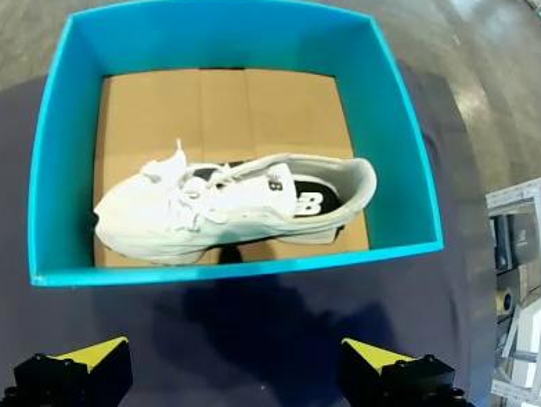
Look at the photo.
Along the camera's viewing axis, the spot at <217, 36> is 13 in out.
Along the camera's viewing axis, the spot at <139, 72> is 14 in out.
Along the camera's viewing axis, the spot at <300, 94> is 16 in out.
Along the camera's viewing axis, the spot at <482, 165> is 20 in out.
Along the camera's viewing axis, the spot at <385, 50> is 12 in out.
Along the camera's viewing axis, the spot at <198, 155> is 14 in out.
